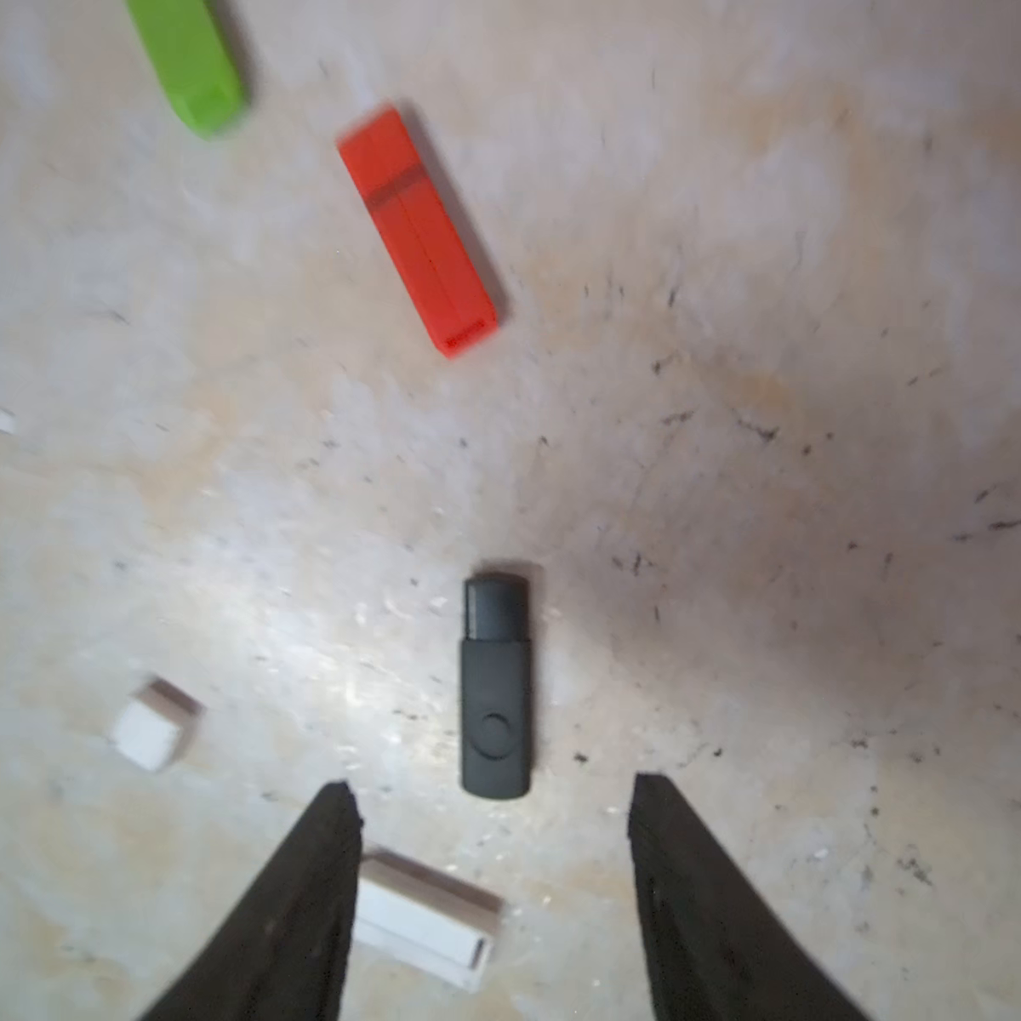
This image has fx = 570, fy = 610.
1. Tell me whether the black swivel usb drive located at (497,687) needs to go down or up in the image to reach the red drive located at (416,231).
up
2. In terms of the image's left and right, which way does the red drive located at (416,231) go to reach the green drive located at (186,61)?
left
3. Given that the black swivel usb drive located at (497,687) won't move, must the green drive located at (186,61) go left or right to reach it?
right
